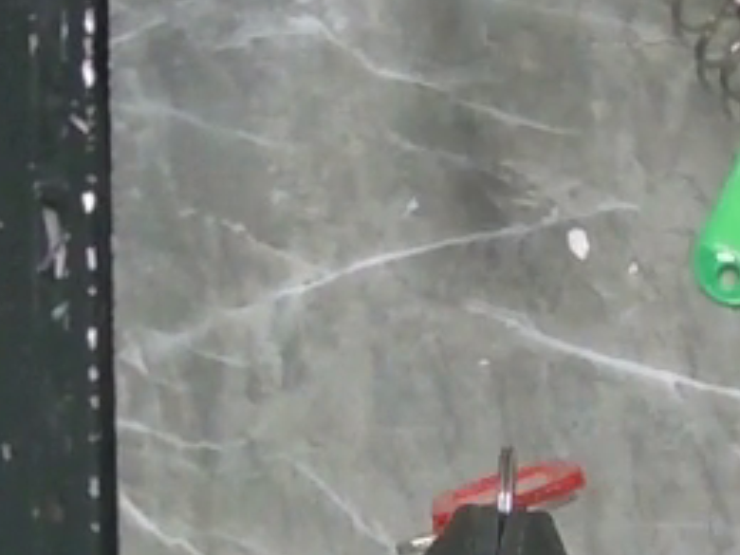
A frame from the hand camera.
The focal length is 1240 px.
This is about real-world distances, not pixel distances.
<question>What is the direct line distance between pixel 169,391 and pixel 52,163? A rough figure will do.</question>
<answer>8 cm.</answer>
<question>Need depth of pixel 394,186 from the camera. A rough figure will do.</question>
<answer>33 cm.</answer>
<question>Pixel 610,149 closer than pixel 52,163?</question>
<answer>Yes.</answer>
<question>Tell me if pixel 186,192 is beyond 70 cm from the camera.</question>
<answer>No.</answer>
